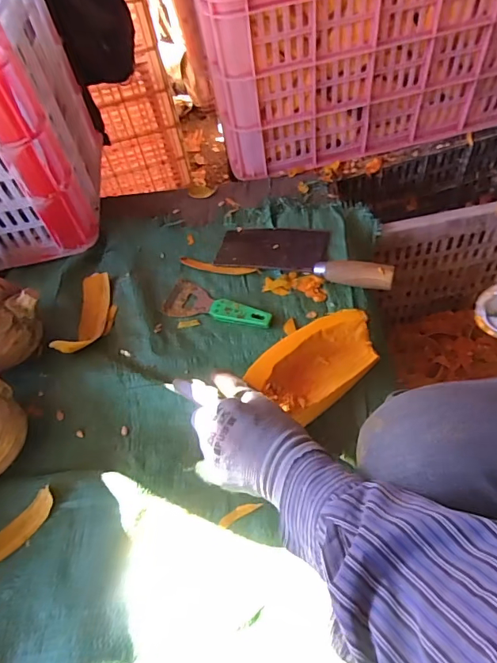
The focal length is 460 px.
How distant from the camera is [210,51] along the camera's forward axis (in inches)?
23.85

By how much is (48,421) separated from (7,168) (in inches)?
12.19

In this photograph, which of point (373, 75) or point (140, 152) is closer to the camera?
point (373, 75)

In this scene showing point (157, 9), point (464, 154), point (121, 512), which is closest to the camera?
point (121, 512)

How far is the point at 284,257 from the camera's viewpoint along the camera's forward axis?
0.623m

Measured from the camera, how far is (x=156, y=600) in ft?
1.379

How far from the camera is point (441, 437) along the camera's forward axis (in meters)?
0.308

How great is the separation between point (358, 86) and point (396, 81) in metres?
0.059

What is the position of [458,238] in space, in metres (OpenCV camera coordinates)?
(0.321, -0.142, 0.694)

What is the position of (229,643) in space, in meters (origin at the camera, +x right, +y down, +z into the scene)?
(-0.016, 0.268, 0.397)

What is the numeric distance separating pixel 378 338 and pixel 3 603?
0.660 meters

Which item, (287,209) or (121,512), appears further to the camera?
(287,209)

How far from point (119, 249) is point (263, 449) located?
0.408 meters

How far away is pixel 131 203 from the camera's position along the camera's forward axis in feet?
2.435

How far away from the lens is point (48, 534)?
1.538 feet

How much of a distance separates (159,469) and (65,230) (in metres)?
0.367

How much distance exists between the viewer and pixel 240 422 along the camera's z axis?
395 mm

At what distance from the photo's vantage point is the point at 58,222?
24.73 inches

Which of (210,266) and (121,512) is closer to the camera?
(121,512)

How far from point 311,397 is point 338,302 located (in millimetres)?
149

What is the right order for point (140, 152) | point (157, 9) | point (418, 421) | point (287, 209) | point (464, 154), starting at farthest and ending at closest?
1. point (157, 9)
2. point (140, 152)
3. point (464, 154)
4. point (287, 209)
5. point (418, 421)

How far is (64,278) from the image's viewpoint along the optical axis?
2.100 ft

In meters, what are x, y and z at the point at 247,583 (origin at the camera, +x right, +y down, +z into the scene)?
(-0.001, 0.229, 0.420)
